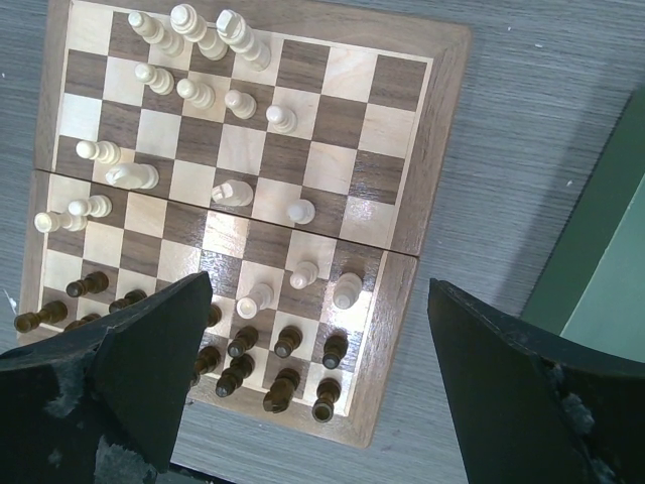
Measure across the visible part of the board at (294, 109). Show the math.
Real span ≈ 27.1 cm
Endpoints: (61, 58), (445, 143)
Span in the image = √((445 − 61)² + (143 − 58)²) = 393 px
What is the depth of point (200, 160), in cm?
26.7
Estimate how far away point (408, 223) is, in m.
0.251
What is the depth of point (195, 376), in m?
0.254
